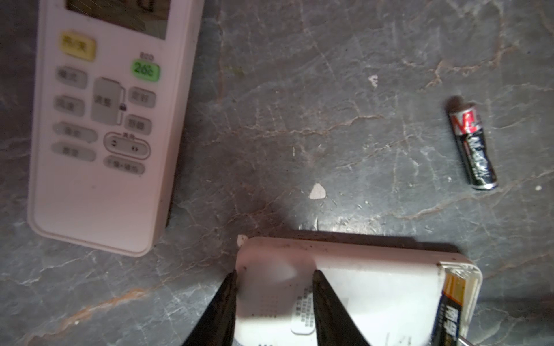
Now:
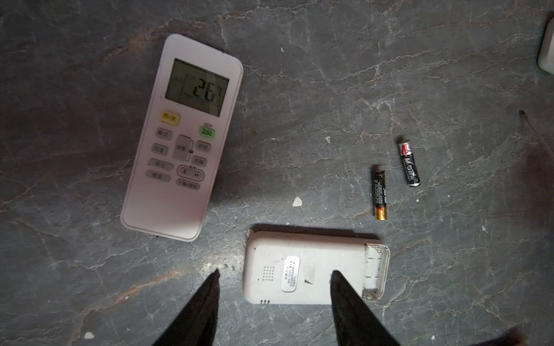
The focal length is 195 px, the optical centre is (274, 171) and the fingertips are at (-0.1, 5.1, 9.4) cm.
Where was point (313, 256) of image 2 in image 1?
[344, 282]
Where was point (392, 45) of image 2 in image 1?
out of view
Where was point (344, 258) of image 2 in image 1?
[400, 287]
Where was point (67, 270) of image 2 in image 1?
out of view
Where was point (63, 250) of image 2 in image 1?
out of view
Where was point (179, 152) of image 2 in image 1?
[102, 109]
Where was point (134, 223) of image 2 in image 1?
[53, 228]
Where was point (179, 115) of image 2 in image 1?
[93, 40]
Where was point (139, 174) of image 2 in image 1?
[44, 150]
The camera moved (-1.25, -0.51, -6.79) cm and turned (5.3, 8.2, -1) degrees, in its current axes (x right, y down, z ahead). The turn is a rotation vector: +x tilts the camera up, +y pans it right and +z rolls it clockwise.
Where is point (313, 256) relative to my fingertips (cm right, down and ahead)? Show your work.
Match in image 1: (344, 282)
Lens distortion: small
Without the rotation = (344, 282) rotated by (-5.3, -8.2, 1) degrees = (315, 303)
Parallax in y = 303 - 256 = 47 px
Pixels from centre = 303 - 171 = 132 px
Depth = (focal length · move down - pixels from centre · move ahead) / parallax = (195 · (-0.51) - 132 · (-6.79)) / 47 = (-99.45 - (-896.28)) / 47 = 796.83 / 47 = 17.0 cm
Right of the camera ≈ 3.3 cm
Down from the camera ≈ 6.9 cm
Offset = (right, down, depth) - fingertips = (3.3, 6.9, 17.0) - (-0.1, 5.1, 9.4) = (3.4, 1.8, 7.6) cm
Would the fingertips close on that exact spot? no
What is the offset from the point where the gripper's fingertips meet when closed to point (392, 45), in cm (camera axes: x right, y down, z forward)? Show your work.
Match in image 1: out of view, so can't triangulate
Estimated depth ≈ 17.8 cm
Right of the camera ≈ 10.8 cm
Down from the camera ≈ -10.8 cm
Offset = (right, down, depth) - fingertips = (10.8, -10.8, 17.8) - (-0.1, 5.1, 9.4) = (10.9, -15.9, 8.4) cm
Would the fingertips close on that exact spot? no
